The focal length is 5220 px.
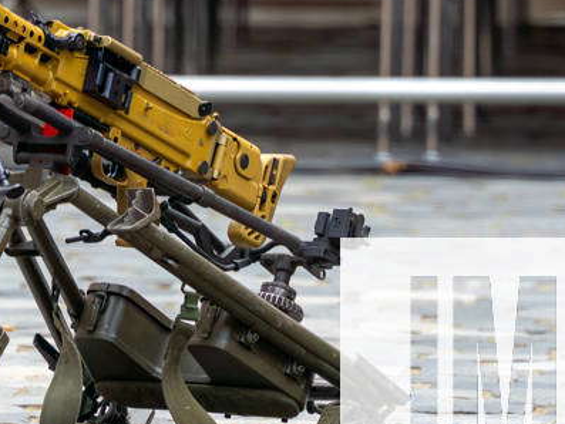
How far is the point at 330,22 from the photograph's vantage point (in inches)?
1009

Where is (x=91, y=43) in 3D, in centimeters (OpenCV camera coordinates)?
(-31, -28, 855)

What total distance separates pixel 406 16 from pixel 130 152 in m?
9.01

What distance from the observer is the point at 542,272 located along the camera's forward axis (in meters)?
13.2

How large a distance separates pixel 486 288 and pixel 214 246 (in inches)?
167

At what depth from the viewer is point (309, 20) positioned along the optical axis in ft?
83.9

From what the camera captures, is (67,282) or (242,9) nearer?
(67,282)

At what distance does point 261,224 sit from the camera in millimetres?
8790

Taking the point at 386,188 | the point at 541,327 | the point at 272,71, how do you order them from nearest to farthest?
the point at 541,327 < the point at 386,188 < the point at 272,71

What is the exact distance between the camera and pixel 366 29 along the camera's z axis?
25.5 metres

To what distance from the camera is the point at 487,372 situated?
35.5 ft

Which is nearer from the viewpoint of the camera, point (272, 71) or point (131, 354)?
point (131, 354)

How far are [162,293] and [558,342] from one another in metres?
1.48

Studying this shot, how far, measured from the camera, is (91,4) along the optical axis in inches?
679

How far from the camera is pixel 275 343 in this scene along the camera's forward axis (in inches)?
345

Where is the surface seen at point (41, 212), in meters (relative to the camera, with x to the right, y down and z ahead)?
(-0.39, 0.00, 8.53)

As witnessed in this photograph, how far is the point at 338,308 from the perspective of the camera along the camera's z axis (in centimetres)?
1236

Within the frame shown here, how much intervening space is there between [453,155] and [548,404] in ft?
24.6

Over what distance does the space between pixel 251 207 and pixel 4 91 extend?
688mm

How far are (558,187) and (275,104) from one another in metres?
4.80

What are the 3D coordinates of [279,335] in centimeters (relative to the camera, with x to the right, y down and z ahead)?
(0, 21, 873)

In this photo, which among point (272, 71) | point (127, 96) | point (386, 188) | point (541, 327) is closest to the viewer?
point (127, 96)

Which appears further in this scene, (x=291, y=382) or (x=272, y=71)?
(x=272, y=71)
